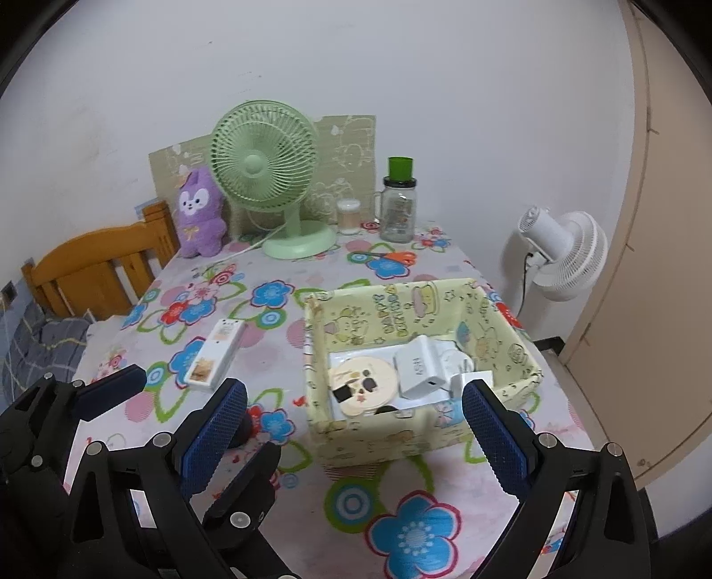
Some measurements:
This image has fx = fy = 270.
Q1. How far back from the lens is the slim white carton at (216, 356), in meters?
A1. 0.319 meters

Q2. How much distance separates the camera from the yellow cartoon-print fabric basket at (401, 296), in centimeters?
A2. 29.8 centimeters

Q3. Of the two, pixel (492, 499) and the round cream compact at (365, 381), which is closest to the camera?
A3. pixel (492, 499)

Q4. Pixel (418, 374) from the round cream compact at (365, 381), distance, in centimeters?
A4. 6.0 centimeters

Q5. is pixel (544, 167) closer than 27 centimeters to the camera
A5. no

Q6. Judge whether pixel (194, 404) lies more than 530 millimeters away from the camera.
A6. no

